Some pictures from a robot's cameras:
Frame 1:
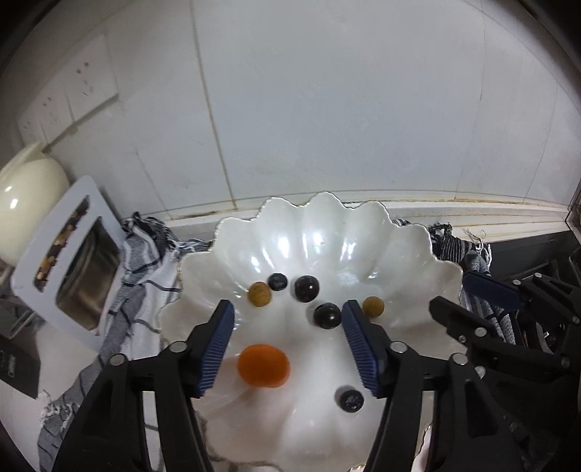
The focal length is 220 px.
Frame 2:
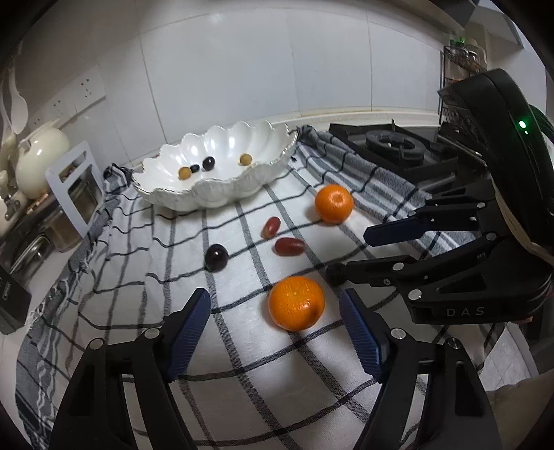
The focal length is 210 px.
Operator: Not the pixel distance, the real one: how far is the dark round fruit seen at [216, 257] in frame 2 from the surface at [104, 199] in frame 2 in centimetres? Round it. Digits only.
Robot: 35
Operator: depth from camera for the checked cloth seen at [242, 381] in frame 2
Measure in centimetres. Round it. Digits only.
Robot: 14
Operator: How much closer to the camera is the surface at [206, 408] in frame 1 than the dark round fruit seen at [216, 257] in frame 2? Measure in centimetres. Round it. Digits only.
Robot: 8
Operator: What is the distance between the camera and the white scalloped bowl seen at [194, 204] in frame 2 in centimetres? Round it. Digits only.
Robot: 26
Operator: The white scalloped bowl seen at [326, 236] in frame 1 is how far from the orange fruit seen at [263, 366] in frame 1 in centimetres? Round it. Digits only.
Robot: 17
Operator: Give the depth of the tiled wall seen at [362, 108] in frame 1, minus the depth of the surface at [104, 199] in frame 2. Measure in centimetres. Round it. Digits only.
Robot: -15
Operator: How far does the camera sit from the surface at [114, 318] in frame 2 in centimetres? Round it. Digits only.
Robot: 18
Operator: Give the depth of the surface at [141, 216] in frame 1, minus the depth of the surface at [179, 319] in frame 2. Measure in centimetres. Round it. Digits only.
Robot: 21
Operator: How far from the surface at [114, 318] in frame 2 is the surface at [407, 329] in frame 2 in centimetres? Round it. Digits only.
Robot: 31
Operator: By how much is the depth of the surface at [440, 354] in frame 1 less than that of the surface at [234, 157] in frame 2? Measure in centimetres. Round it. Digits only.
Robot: 26
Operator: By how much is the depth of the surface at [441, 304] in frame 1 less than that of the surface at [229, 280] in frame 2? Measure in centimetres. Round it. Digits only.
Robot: 10
